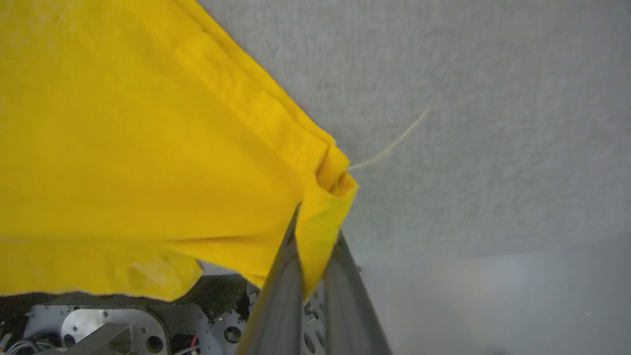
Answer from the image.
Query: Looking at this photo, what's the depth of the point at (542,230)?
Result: ~13.9 centimetres
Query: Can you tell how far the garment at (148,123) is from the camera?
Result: ~12.4 centimetres
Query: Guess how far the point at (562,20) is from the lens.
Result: ~12.1 centimetres
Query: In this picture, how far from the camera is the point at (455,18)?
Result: ~12.2 centimetres
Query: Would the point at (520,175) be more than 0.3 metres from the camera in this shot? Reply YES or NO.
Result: NO
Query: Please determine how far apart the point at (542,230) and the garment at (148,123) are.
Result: ~23.0 centimetres
